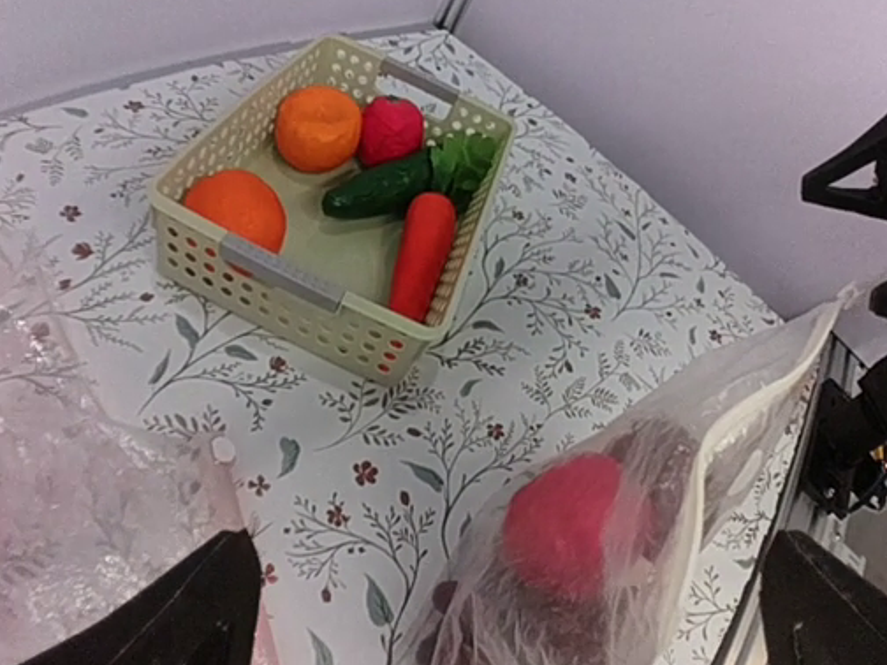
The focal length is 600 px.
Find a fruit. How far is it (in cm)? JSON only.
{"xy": [321, 116], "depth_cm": 47.8}
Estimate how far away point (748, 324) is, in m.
0.669
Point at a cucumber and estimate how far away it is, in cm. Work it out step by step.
Pixel: (382, 189)
Edges: (372, 167), (388, 214)
Apparent span = sqrt((388 - 372)^2 + (214 - 167)^2) = 50 px
Real span ≈ 4.1 cm
Distance from the camera = focal length * real span / apparent span = 600 * 4.1 / 50 = 49.2 cm
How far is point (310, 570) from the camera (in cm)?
29.8
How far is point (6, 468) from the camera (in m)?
0.242
